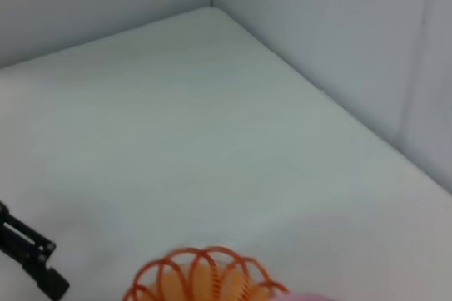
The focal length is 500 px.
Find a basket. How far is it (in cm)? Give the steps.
Location: (201, 294)
Opposite edges: (125, 295), (275, 295)
Apparent size = 275 - 125 = 150 px
Actual size ≈ 11.2 cm
Depth = focal length × actual size / apparent size = 500 × 11.2 / 150 = 37.3 cm
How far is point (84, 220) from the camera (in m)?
0.476
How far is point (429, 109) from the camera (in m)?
0.453
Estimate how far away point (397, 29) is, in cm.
45.5
